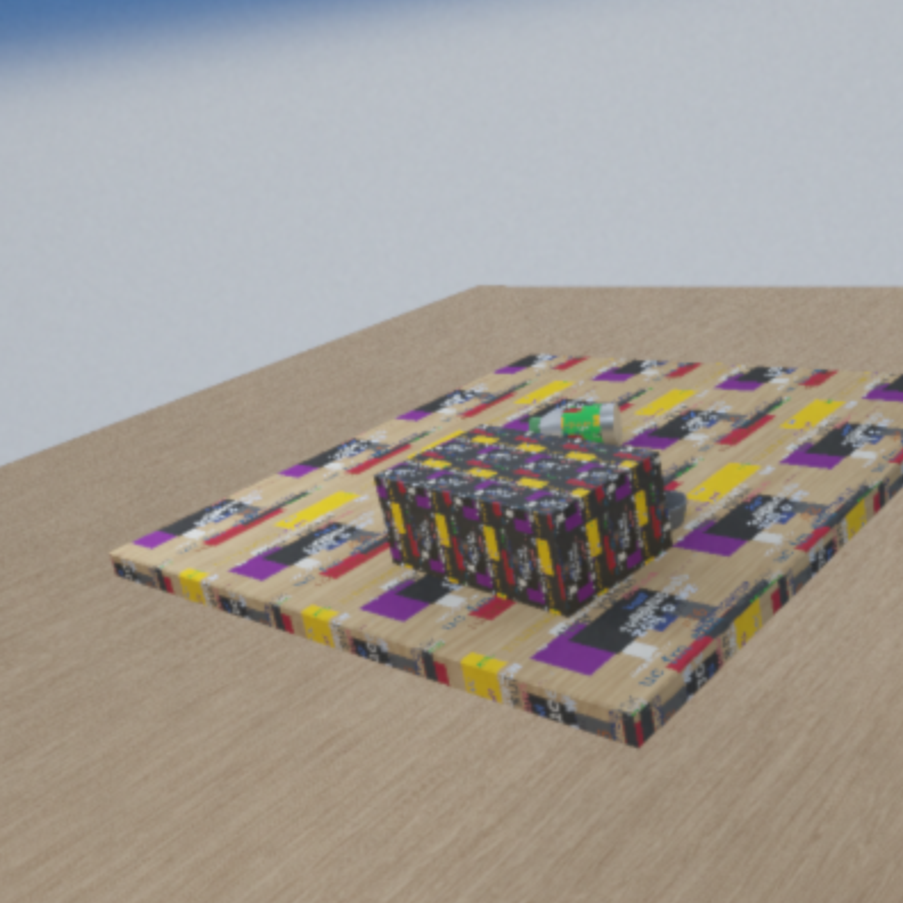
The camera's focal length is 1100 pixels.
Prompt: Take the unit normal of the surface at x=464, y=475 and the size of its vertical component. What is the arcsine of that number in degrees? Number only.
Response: 90

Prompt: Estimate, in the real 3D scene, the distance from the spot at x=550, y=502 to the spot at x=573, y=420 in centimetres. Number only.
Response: 36.1

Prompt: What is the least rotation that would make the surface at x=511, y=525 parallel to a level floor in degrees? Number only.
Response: 90

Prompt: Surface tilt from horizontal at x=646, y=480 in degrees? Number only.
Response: 90

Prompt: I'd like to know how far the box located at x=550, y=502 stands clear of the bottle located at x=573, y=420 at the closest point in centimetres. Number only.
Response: 13.9

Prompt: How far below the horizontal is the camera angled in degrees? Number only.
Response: 19

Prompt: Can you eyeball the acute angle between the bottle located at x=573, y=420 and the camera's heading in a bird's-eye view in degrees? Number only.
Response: 68

